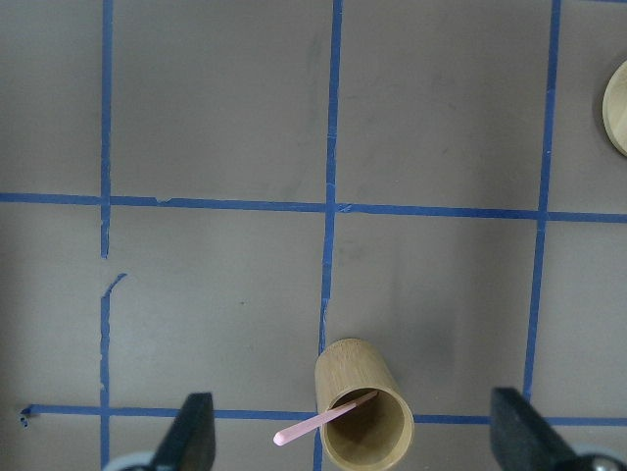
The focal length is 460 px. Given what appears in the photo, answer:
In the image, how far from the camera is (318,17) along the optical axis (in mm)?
482

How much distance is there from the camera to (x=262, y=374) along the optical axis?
516 millimetres

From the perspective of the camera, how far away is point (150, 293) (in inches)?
19.88

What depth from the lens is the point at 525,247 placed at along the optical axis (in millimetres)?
509

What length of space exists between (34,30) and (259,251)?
0.332m

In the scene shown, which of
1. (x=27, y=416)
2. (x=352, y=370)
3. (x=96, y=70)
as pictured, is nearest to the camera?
(x=352, y=370)

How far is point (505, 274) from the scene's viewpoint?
0.511 m

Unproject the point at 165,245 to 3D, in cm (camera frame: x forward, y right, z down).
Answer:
(50.0, -16.5, 1.1)

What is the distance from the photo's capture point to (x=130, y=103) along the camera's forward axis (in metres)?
0.486

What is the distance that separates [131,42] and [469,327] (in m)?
0.481

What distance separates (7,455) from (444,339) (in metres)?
0.518

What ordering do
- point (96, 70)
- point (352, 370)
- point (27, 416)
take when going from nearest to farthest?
1. point (352, 370)
2. point (96, 70)
3. point (27, 416)

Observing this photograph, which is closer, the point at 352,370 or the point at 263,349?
the point at 352,370

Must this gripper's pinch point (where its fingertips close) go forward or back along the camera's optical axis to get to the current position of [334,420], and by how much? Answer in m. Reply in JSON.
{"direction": "forward", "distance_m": 0.299}

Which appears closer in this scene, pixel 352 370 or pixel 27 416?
pixel 352 370

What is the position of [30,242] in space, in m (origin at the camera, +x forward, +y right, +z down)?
(0.497, -0.312, 0.008)

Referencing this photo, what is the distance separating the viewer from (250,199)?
1.633 feet

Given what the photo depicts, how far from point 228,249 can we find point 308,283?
9.5 cm

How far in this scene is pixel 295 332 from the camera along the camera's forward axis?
0.512m

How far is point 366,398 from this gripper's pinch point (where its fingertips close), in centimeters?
33.6

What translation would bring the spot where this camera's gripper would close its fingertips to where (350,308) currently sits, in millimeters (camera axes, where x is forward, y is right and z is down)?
(351, 27, 24)

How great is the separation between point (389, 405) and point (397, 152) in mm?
263

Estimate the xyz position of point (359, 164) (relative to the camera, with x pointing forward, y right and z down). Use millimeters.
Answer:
(497, 47, -78)

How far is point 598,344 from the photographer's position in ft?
1.708

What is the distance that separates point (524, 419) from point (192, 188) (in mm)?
430

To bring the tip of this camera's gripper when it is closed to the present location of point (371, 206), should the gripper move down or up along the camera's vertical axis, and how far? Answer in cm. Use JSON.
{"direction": "up", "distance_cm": 9.0}

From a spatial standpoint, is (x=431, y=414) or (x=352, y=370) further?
(x=431, y=414)
